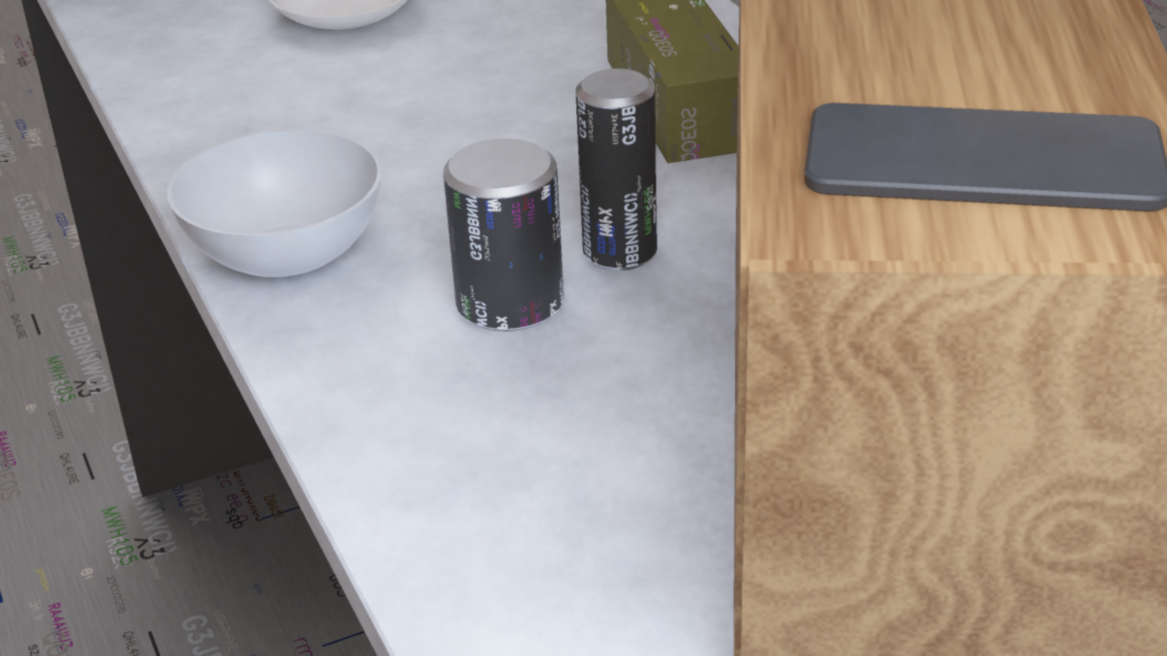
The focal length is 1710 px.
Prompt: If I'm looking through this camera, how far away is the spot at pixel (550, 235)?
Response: 1114 millimeters

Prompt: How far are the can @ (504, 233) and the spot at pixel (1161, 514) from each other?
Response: 469 millimeters

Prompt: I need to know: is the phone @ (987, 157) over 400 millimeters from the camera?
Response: Yep

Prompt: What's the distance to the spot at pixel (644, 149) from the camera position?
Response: 1147 millimeters

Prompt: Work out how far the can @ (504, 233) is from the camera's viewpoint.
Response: 1094 millimeters

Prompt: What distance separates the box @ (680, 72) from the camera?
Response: 1300 millimeters

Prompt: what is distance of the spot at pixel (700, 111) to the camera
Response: 1301 millimeters

